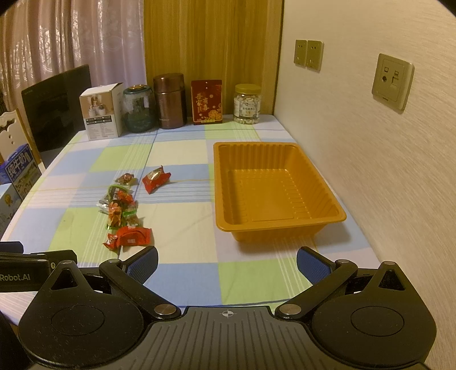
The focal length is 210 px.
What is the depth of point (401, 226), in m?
0.27
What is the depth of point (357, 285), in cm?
7.5
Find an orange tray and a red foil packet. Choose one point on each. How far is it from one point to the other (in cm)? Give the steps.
Orange tray: at (271, 193), depth ≈ 46.2 cm
Red foil packet: at (156, 178), depth ≈ 46.1 cm
Offset across the image ≈ 25.9 cm
Depth offset = 46.2 − 46.1 = 0.1 cm
Straight-line distance = √(offset across the image² + depth offset²) = √(25.9² + 0.1²) = 25.9 cm
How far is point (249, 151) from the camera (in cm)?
50.8
